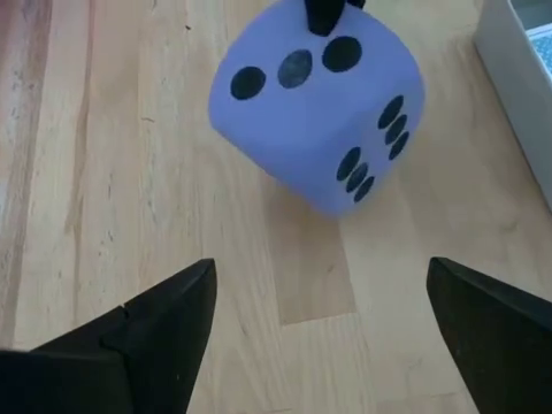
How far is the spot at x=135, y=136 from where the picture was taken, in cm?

Around 30 cm.

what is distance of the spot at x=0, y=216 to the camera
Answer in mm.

Around 298 mm.

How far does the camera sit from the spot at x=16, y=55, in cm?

Around 37 cm.

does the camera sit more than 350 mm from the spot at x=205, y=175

No.

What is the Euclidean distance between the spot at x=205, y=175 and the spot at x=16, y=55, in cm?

Around 25 cm.

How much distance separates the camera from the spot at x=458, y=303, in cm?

Around 9 cm.

